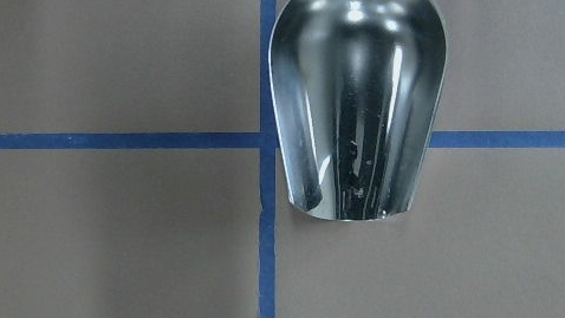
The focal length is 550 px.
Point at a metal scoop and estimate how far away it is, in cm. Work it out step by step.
Location: (356, 50)
Opposite edges: (273, 31), (443, 31)
Span in pixels = 443 - 273 = 170 px
True span: about 9.1 cm
Distance = focal length * true span / span in pixels = 550 * 9.1 / 170 = 29.4 cm
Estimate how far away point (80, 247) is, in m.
0.347
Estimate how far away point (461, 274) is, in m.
0.330
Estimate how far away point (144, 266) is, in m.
0.343
